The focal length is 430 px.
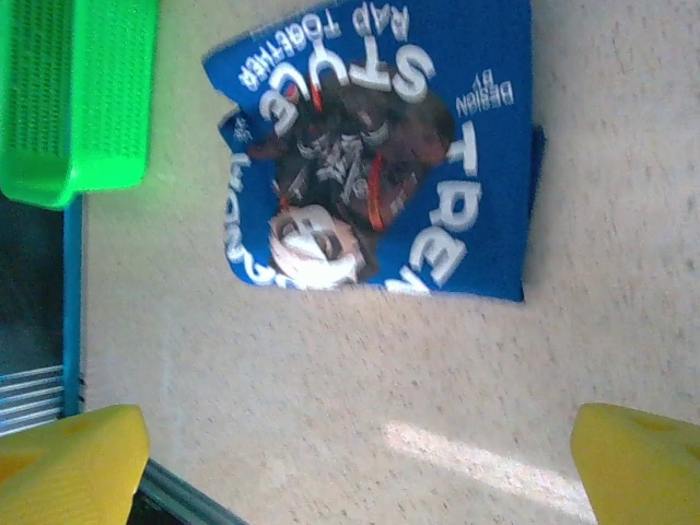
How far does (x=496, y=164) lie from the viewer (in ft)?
0.79

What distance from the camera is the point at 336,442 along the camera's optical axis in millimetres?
359

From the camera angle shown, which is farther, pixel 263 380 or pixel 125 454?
pixel 263 380

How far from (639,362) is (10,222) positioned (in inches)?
31.55

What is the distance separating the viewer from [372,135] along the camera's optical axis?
0.978 ft

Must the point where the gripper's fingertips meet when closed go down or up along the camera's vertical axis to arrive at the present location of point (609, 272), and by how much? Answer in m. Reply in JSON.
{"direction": "up", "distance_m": 0.031}

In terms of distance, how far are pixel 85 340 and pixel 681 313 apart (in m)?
0.72

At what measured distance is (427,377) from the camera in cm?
30.8

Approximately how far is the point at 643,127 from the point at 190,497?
549 mm

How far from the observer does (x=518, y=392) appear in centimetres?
27.0

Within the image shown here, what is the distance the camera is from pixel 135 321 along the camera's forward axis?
55.5 cm

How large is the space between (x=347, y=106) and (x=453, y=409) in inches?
8.91

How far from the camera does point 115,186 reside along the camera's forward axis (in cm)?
50.9

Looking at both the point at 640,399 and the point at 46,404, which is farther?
the point at 46,404

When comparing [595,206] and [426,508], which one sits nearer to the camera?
[595,206]

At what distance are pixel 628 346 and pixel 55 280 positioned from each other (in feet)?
2.60

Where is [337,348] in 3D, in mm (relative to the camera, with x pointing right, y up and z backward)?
(-12, -68, -356)

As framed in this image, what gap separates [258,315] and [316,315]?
0.244 feet

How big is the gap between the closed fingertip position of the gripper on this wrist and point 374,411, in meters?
0.26

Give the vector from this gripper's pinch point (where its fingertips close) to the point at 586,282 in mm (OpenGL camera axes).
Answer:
(134, 25, -153)

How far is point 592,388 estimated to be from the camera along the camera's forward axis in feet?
0.80

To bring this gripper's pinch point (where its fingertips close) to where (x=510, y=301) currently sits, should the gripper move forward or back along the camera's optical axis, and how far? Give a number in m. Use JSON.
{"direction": "forward", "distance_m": 0.179}

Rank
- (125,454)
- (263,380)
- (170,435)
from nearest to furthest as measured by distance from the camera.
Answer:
1. (125,454)
2. (263,380)
3. (170,435)

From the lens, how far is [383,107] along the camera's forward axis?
0.948 ft

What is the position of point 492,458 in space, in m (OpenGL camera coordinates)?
(0.093, -0.126, -0.280)

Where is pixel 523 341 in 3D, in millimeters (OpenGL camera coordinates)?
(108, -47, -268)

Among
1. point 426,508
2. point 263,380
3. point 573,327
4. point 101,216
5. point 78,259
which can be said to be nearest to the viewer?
point 573,327
